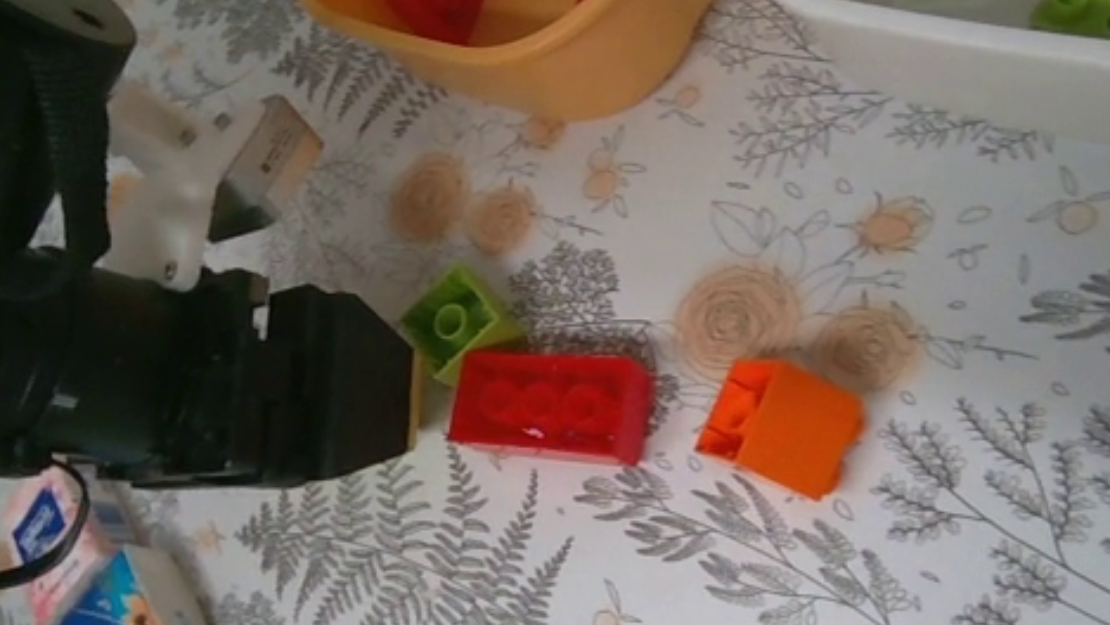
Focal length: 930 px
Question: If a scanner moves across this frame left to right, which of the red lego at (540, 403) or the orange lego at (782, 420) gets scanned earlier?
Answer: the red lego

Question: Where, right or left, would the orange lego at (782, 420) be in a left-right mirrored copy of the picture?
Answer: left

